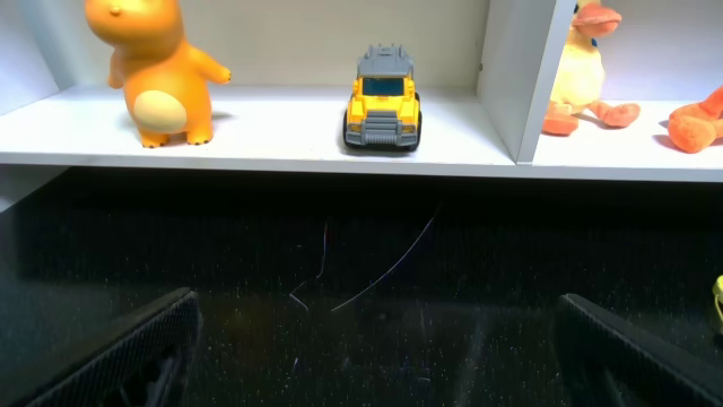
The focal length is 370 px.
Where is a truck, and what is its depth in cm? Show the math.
Position in the image: (383, 100)
Edges: (380, 148), (385, 46)
Size in pixels = √((385 - 380)² + (148 - 46)²) = 102 px
Actual size ≈ 8.1 cm
Depth = focal length · actual size / size in pixels = 370 · 8.1 / 102 = 29.4 cm
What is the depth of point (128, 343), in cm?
7.3
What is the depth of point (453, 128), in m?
0.347
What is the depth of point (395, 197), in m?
0.420
